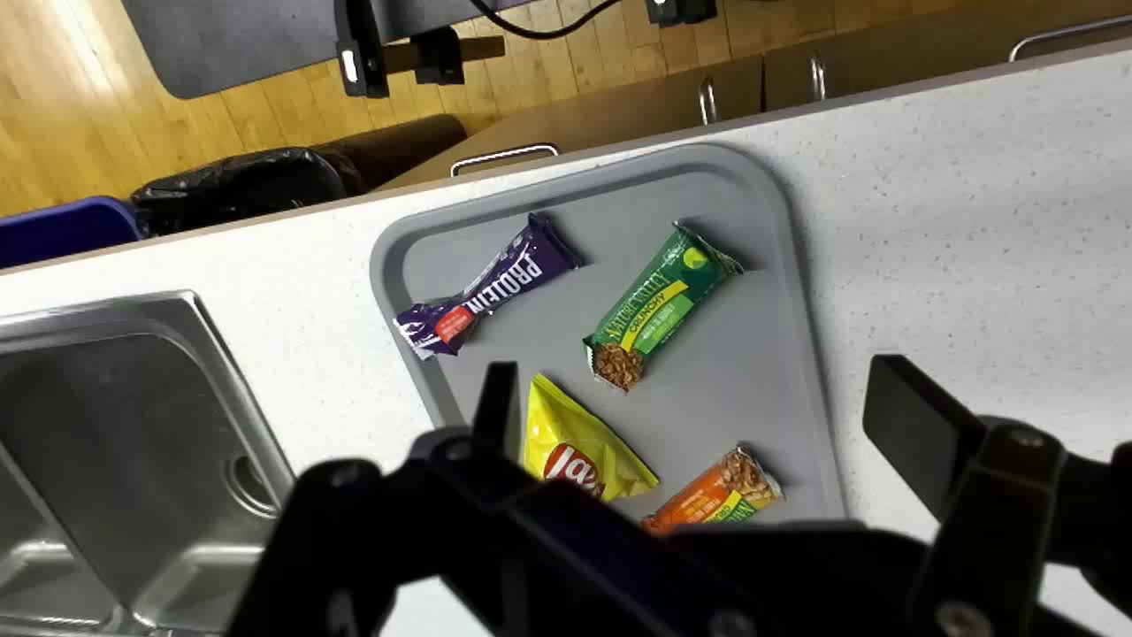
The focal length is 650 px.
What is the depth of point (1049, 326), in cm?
39.4
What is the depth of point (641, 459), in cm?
51.5
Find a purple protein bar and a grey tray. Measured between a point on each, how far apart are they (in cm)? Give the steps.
Purple protein bar: at (536, 257), depth ≈ 43.9 cm
Grey tray: at (729, 390), depth ≈ 46.8 cm
Offset across the image ≈ 16.7 cm
Depth offset = 46.8 - 43.9 = 2.9 cm
Total distance = sqrt(offset across the image^2 + depth offset^2) = sqrt(16.7^2 + 2.9^2) = 16.9 cm
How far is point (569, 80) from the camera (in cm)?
129.2
